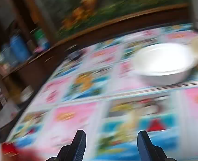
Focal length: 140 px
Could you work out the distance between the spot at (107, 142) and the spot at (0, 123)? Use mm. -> 2959 mm
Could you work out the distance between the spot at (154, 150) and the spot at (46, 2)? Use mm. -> 1599 mm
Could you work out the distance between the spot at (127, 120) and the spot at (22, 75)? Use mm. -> 1750 mm
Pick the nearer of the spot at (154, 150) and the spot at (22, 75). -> the spot at (154, 150)
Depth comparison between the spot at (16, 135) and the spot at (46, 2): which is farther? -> the spot at (46, 2)
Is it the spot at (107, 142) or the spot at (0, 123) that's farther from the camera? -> the spot at (0, 123)
